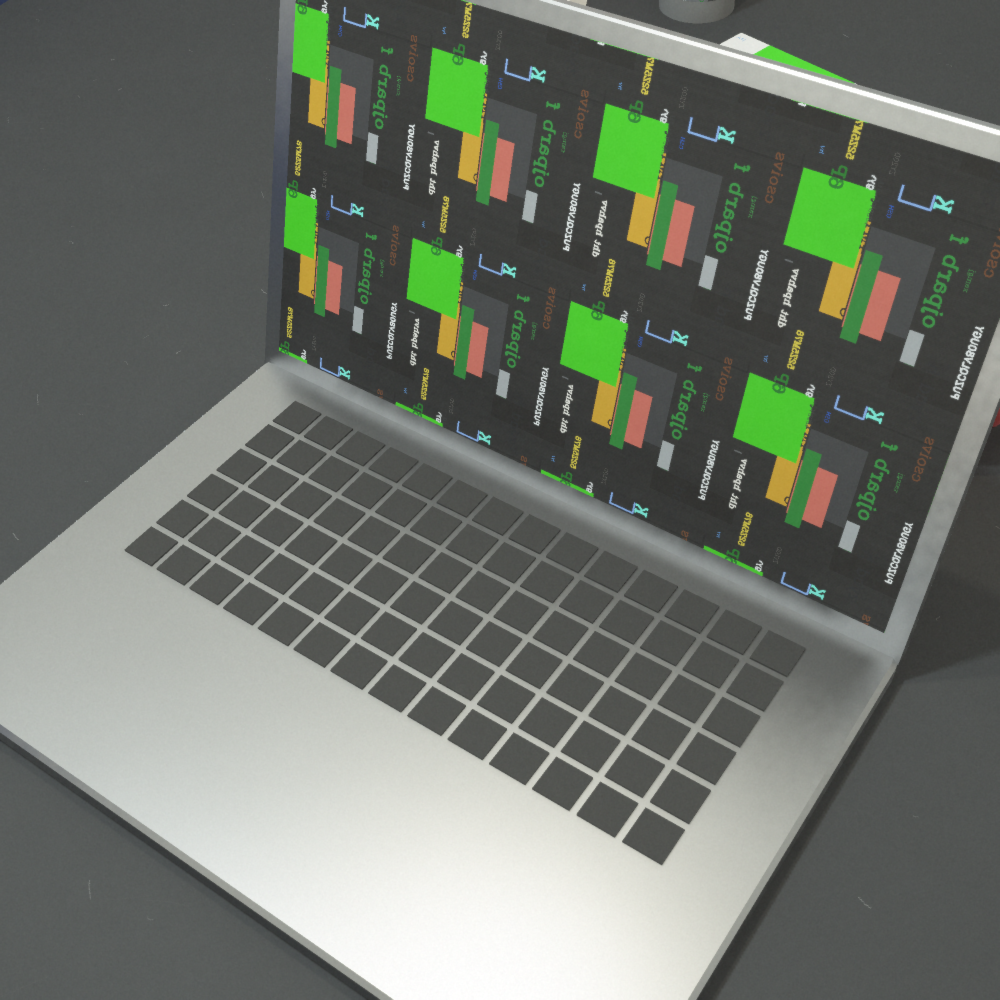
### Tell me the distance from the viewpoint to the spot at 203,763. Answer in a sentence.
The distance between the lens and the spot at 203,763 is 49.9 cm.

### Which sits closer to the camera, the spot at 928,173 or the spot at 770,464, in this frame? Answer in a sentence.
Between the spot at 928,173 and the spot at 770,464, the one more in the foreground is the spot at 928,173.

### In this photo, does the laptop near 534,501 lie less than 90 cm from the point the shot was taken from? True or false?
True

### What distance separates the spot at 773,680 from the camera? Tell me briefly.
The spot at 773,680 is at a depth of 51.4 cm.

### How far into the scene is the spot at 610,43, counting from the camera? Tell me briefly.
The spot at 610,43 is at a depth of 48.7 cm.

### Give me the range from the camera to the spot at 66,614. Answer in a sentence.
The distance from the camera to the spot at 66,614 comes out to 55.0 cm.

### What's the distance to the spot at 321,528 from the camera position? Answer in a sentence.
Seen from the camera, the spot at 321,528 lies at a depth of 57.8 cm.

